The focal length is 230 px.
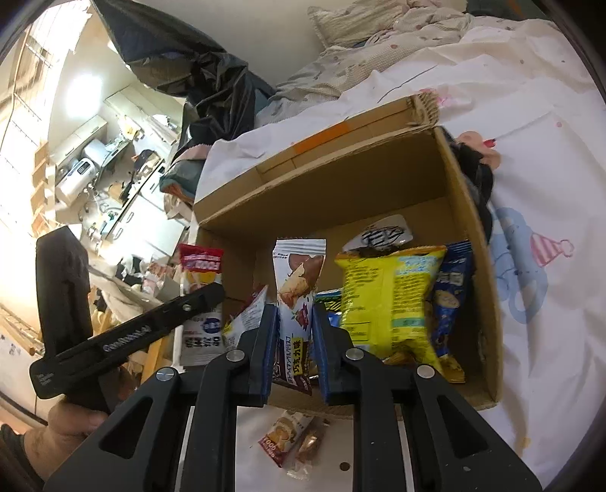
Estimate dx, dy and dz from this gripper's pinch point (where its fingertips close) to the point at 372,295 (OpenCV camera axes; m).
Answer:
(0.046, -0.010, 0.005)

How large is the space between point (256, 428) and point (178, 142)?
998mm

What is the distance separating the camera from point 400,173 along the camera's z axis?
0.18 meters

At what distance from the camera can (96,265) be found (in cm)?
104.3

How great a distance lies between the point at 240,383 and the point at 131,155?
348.2 centimetres

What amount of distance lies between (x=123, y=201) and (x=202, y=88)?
225.5cm

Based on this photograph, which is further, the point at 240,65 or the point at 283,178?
the point at 240,65

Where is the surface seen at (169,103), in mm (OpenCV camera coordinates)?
(-1834, -2184, 2571)

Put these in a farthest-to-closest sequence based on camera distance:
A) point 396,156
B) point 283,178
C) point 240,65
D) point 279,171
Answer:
1. point 240,65
2. point 279,171
3. point 283,178
4. point 396,156

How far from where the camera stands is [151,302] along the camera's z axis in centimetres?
132.8

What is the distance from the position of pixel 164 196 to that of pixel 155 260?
1640mm

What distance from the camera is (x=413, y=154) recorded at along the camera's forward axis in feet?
0.51

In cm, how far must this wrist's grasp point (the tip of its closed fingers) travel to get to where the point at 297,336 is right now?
2.7

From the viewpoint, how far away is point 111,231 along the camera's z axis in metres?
1.88

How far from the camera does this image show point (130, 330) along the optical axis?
0.10 metres

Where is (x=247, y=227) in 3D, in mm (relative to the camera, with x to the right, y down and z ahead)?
(-56, -29, 278)

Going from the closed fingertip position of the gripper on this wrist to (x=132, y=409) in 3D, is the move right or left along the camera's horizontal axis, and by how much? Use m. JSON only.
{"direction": "left", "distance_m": 0.048}

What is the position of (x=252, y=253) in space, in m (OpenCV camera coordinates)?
(-0.060, 0.003, 0.339)

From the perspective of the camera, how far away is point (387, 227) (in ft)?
0.73

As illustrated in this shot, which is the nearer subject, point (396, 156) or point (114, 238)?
point (396, 156)

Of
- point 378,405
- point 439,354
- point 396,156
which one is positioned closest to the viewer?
point 378,405

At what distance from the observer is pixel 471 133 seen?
0.749ft

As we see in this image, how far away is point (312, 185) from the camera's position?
7.92 inches

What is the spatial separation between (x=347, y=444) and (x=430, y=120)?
11.04 inches

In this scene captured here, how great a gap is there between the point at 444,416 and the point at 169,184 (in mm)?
625

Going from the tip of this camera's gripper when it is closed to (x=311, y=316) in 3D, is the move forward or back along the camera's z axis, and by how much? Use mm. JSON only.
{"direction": "back", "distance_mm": 25}

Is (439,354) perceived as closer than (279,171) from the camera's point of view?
Yes
